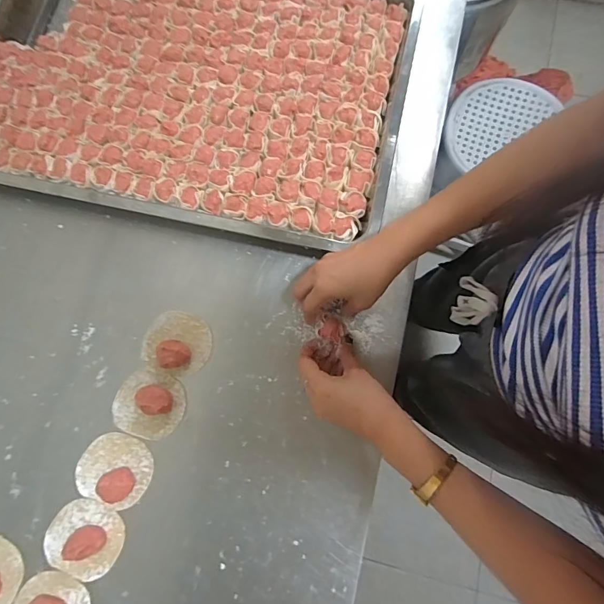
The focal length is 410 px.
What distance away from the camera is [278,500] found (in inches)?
18.84

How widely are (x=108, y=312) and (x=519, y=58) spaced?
5.655 feet

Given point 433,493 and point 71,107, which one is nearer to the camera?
point 433,493

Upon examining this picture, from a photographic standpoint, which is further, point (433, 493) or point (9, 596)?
point (9, 596)

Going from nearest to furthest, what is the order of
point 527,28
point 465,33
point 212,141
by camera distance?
point 212,141
point 465,33
point 527,28

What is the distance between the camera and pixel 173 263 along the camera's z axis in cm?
52.4

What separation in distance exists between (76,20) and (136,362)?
491mm

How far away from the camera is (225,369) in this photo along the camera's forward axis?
0.503 metres

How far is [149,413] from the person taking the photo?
1.605ft

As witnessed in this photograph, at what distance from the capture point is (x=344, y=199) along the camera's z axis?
492 mm

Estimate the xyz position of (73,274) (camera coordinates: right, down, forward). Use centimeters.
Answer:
(-29.5, -3.7, 52.7)

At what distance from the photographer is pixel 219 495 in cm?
48.4

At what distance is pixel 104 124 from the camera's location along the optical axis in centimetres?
52.9

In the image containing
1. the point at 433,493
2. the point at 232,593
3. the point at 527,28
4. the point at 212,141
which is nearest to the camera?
the point at 433,493

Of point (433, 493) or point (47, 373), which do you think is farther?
point (47, 373)

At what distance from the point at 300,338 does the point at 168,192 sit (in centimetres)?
24.8

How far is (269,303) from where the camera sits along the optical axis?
0.512m

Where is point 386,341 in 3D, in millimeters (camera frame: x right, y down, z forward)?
(103, 46, 498)

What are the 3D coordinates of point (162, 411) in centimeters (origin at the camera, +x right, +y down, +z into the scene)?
(-16.1, 12.5, 48.6)

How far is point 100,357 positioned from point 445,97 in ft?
1.843

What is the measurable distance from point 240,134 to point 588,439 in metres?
0.478

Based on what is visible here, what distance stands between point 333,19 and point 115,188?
371mm

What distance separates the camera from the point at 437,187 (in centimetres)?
91.2
